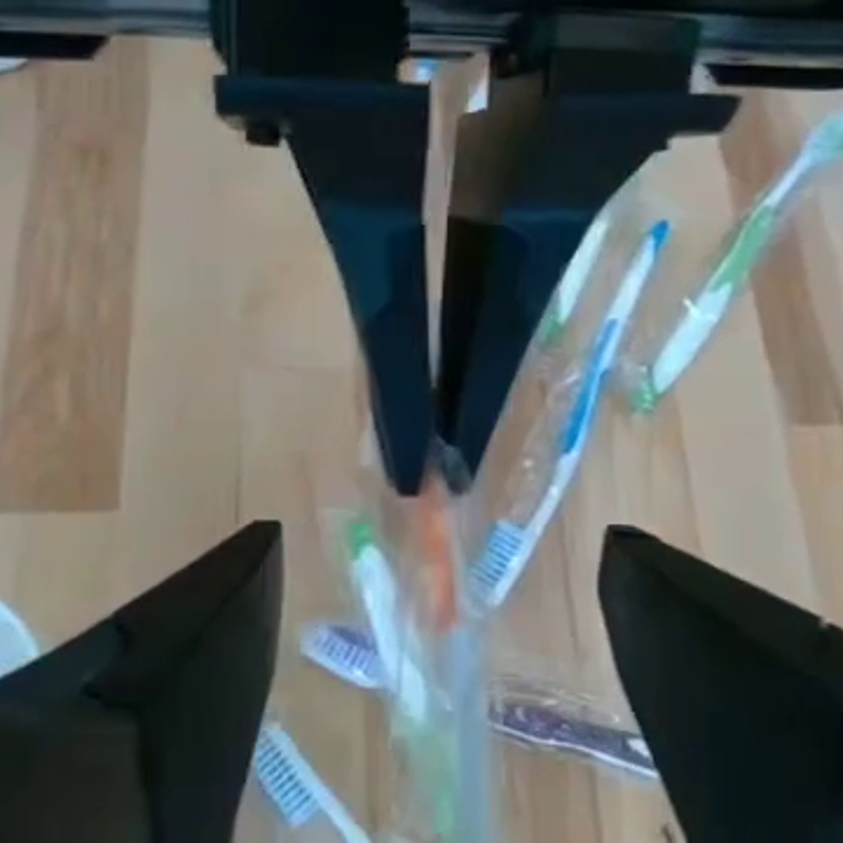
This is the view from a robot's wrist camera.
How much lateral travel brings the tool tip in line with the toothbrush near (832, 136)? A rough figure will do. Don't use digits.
right twenty-one centimetres

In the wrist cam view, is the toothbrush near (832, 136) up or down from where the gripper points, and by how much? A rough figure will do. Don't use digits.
up six centimetres

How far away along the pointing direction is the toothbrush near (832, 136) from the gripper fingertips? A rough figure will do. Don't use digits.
twenty-nine centimetres

